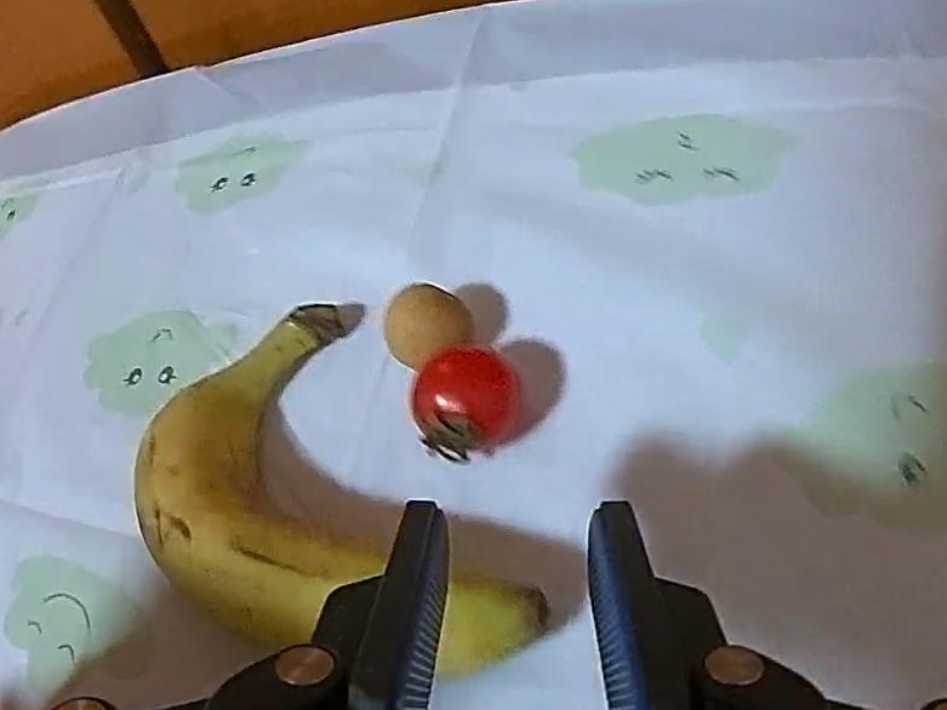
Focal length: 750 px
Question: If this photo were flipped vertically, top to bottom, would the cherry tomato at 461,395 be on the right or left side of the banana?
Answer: right

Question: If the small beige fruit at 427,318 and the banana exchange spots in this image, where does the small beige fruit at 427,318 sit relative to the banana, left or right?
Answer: left

